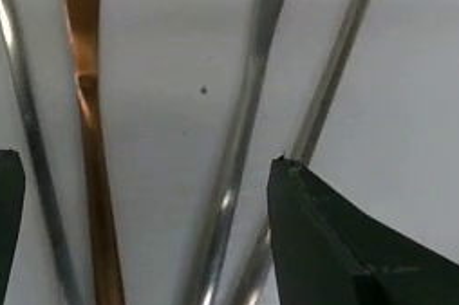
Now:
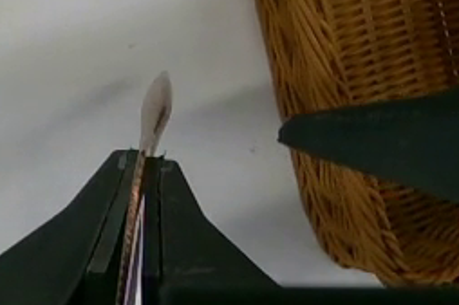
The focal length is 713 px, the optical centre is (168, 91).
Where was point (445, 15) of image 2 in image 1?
out of view
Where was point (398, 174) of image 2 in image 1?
moved
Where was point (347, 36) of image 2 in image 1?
out of view
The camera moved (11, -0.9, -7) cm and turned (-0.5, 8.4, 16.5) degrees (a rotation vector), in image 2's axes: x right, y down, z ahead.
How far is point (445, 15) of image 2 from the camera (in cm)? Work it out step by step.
In image 1: out of view, so can't triangulate
Depth ≈ 41.4 cm
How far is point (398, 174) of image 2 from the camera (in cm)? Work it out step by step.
In image 1: it moved, so can't triangulate
Depth ≈ 21.5 cm
